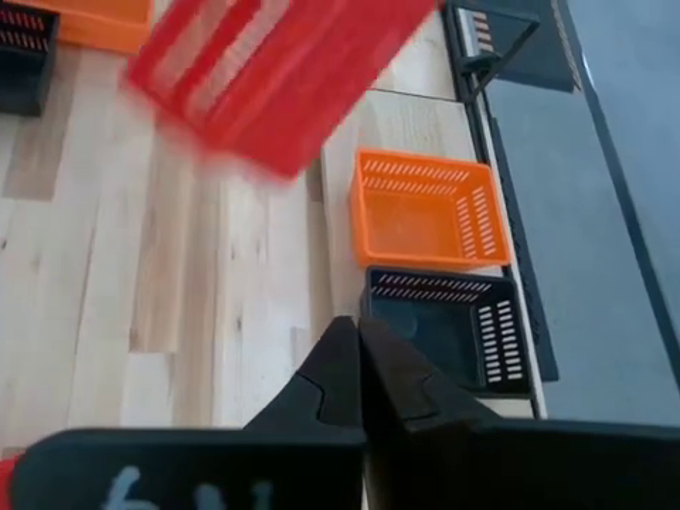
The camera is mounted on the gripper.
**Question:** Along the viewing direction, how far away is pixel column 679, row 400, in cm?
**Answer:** 168.7 cm

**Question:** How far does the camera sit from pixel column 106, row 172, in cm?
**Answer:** 46.2 cm

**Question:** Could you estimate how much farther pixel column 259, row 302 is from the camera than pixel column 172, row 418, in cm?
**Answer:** 6.7 cm

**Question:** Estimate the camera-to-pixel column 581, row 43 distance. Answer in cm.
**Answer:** 237.2 cm

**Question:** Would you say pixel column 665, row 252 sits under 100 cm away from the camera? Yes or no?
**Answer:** no

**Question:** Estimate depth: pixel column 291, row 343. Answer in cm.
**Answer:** 46.0 cm

